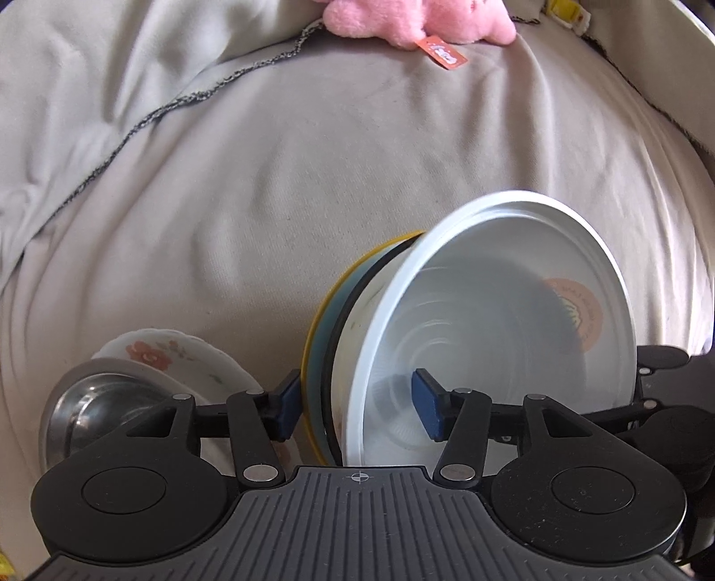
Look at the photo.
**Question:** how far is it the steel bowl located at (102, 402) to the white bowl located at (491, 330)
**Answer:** I'd say 8.5 inches.

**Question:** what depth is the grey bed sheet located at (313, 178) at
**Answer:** The grey bed sheet located at (313, 178) sits about 9.4 inches away.

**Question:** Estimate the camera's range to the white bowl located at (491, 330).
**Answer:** That's 6.1 inches.

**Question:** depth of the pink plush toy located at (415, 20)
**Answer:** That's 10.0 inches.

